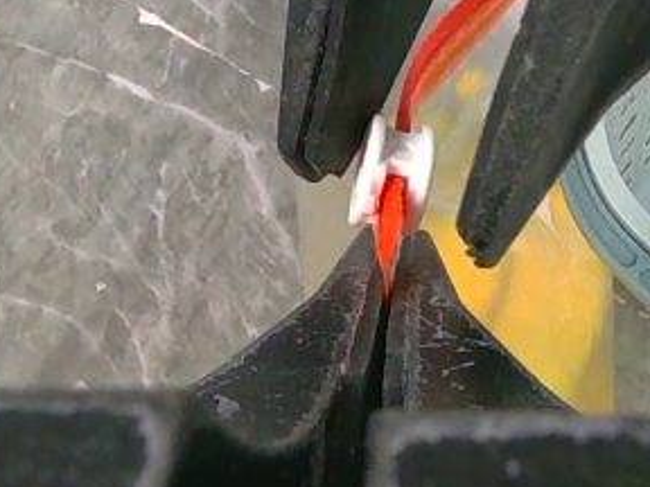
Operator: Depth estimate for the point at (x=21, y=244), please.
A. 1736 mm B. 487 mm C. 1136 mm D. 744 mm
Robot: B
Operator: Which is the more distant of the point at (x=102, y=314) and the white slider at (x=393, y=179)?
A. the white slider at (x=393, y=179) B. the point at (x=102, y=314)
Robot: B
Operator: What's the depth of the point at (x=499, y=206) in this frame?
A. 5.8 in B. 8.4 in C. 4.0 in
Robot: C
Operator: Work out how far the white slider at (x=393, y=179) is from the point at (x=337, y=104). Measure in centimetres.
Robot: 1.5 cm
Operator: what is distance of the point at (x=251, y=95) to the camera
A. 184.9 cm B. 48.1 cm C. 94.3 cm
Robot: B
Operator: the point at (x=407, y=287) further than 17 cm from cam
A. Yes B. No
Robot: B
